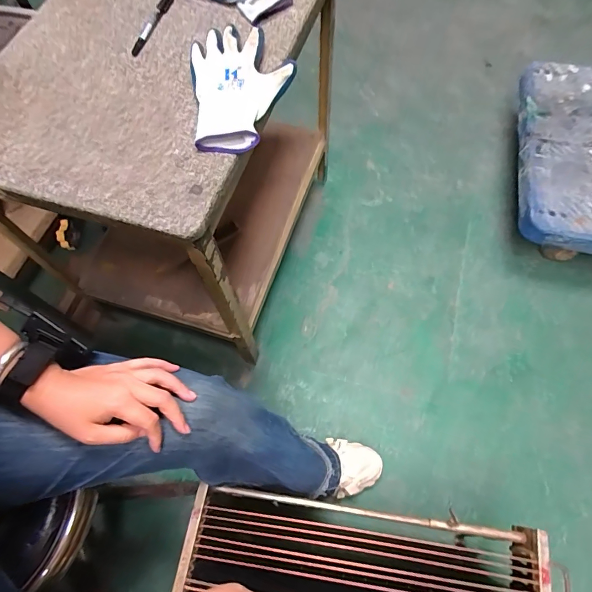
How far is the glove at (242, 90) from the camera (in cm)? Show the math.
Edges: (232, 26), (232, 154)
Actual span ~ 17.3 cm
Apparent span = 154 - 26 = 128 px
Focal length ~ 370 px
Depth = focal length * actual span / apparent span = 370 * 17.3 / 128 = 50.0 cm
